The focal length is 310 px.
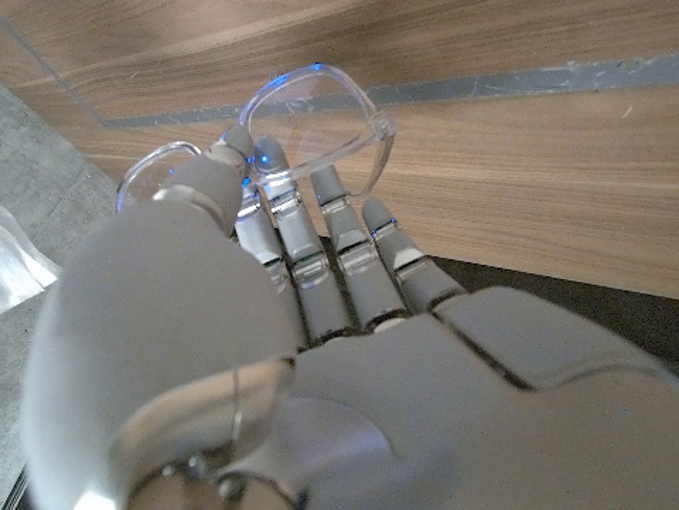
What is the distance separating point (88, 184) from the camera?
2.086ft

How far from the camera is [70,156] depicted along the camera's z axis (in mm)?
602

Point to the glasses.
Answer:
(316, 121)

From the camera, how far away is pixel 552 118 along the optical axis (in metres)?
0.28

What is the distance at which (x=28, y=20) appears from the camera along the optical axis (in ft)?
1.20

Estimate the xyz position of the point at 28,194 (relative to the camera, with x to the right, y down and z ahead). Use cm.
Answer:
(-62.9, -11.3, 54.5)

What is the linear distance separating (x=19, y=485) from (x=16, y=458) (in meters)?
0.06

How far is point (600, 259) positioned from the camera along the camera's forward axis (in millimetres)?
404

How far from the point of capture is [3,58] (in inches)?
17.60

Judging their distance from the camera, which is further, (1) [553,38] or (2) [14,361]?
(2) [14,361]

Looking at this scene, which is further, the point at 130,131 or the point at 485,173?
the point at 130,131

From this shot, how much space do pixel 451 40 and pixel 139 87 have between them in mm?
404

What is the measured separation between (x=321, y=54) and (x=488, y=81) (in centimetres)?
14.0

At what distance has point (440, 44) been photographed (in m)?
0.26

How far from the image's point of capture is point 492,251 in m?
0.46

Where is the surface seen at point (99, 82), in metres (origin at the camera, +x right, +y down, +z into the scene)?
(-0.364, -0.240, 0.429)

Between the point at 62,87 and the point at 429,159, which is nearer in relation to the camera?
the point at 429,159

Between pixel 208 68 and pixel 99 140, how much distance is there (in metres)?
0.41
